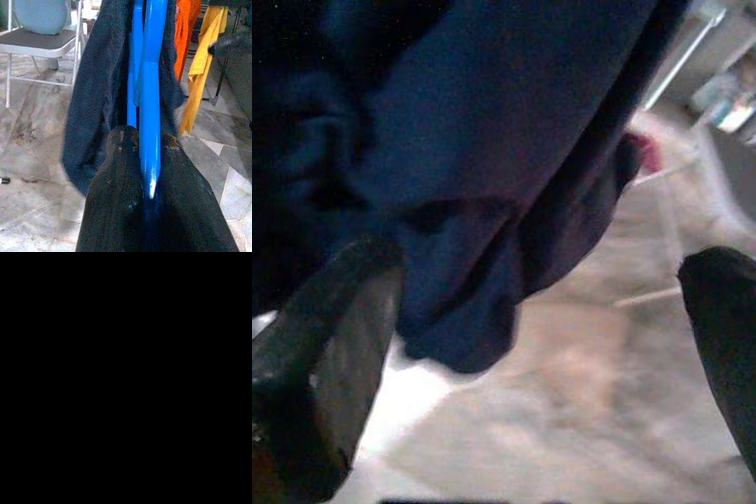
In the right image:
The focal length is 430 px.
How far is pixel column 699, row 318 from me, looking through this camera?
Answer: approx. 9 centimeters
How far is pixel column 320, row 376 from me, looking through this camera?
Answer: approx. 6 centimeters
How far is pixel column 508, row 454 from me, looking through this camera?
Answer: approx. 87 centimeters
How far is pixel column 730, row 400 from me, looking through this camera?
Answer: approx. 8 centimeters
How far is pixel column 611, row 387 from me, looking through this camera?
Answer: approx. 102 centimeters
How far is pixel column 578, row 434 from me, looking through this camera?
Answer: approx. 94 centimeters
